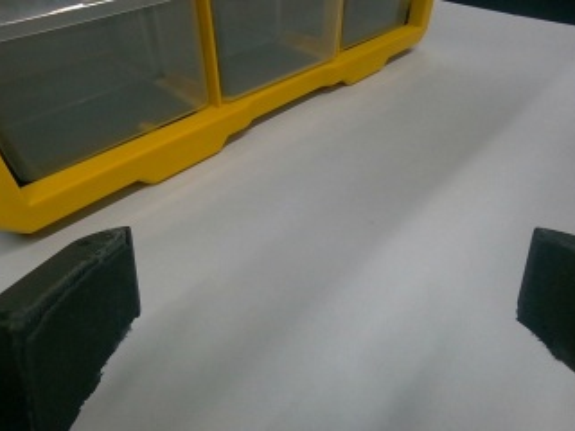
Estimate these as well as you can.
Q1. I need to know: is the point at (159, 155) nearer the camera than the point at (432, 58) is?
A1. Yes

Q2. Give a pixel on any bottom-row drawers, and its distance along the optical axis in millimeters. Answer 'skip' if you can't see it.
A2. (81, 92), 185 mm

